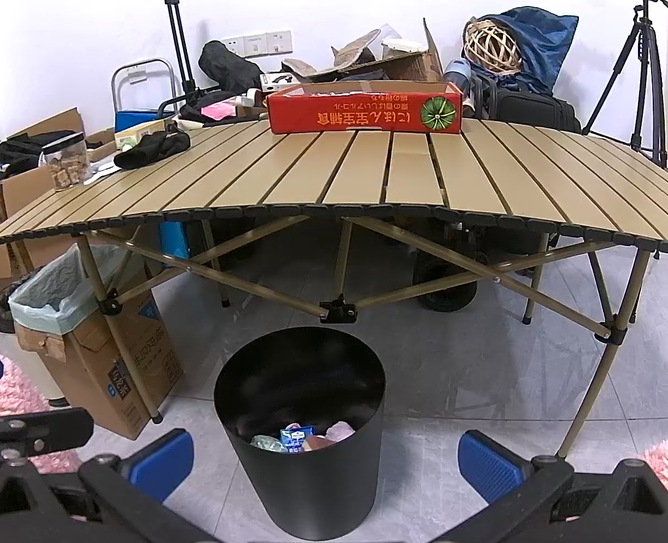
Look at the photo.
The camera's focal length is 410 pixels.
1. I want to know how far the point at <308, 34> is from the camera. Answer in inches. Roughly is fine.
50
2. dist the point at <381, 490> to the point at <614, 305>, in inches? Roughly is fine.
36
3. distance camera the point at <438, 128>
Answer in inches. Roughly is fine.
25
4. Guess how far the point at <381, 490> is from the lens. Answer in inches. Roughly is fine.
24
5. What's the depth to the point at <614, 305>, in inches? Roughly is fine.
40
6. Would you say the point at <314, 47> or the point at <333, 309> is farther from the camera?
point at <314, 47>
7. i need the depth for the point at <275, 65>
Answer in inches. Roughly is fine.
52
